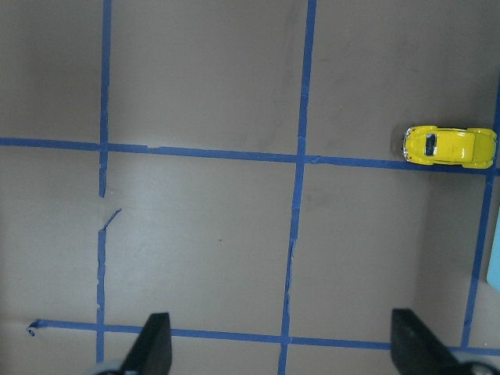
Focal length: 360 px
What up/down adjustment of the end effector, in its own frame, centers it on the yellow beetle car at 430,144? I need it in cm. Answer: up by 8.3 centimetres
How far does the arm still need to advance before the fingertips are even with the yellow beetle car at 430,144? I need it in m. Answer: 0.265 metres
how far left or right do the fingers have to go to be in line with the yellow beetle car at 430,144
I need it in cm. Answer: right by 19.3 centimetres
